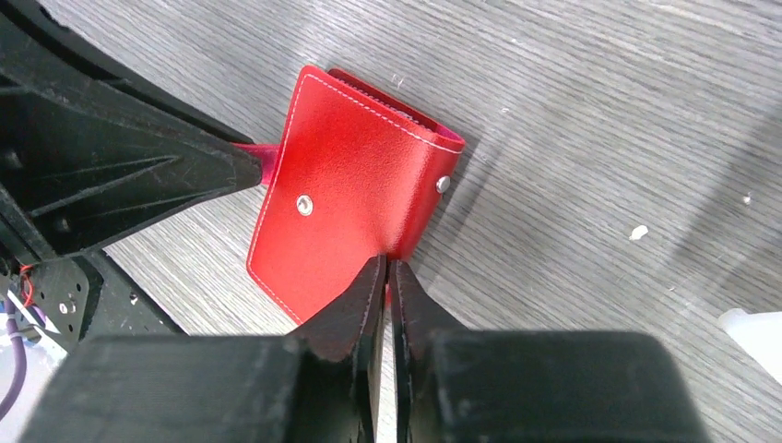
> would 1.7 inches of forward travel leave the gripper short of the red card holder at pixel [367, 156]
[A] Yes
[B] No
B
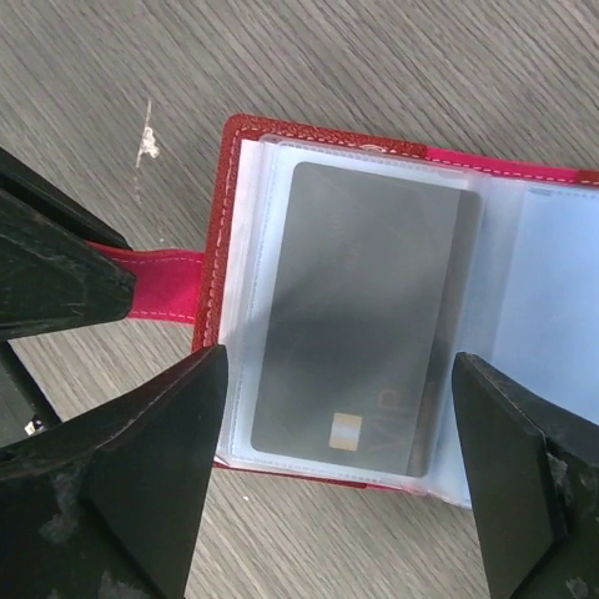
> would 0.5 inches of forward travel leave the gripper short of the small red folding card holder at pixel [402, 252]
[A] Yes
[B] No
A
